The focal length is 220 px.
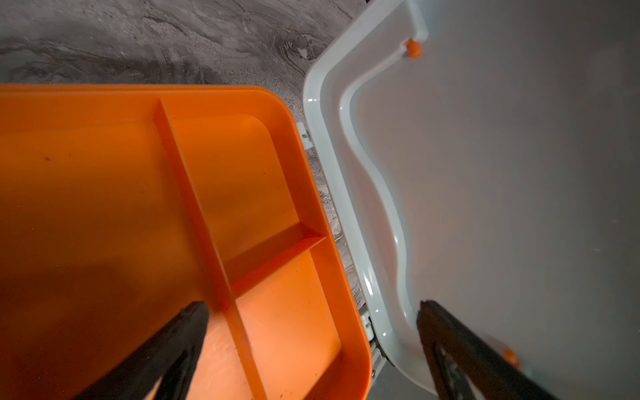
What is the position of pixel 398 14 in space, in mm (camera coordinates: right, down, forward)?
(45, -89, 121)

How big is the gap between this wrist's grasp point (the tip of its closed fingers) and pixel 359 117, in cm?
13.2

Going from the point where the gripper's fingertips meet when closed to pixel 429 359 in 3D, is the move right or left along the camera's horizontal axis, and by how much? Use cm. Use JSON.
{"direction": "right", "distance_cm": 4.8}

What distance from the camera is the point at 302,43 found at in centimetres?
37.9

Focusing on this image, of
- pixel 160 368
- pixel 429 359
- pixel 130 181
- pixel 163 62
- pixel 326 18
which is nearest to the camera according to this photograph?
pixel 160 368

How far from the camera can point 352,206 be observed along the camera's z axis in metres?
0.195

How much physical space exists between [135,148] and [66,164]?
0.027 meters

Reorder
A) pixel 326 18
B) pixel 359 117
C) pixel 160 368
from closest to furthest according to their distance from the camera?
1. pixel 160 368
2. pixel 359 117
3. pixel 326 18

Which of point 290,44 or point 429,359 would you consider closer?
point 429,359

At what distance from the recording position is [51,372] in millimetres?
94

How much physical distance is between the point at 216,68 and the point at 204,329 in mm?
270

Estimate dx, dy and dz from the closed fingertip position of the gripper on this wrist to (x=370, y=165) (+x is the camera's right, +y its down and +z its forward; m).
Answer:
(0.043, -0.068, 0.078)

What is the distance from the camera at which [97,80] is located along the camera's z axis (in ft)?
0.643

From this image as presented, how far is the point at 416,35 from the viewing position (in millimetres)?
119

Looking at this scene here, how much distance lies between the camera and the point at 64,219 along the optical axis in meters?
0.101

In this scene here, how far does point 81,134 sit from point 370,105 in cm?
16.4

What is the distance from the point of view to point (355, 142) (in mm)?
177

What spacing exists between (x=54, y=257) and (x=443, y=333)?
166 millimetres

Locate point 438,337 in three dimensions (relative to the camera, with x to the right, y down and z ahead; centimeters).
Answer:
(4.9, 5.4, 8.8)

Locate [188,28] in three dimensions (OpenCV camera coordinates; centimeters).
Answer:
(-14.5, -17.3, 25.7)

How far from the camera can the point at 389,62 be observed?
13.7 cm

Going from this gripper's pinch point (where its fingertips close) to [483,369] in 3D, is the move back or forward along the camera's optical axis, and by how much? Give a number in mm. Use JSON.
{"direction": "back", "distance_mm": 29}

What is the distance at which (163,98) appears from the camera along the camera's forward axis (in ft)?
0.365

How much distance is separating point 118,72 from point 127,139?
146mm

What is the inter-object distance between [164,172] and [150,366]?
9.0cm

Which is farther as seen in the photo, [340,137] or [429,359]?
[340,137]
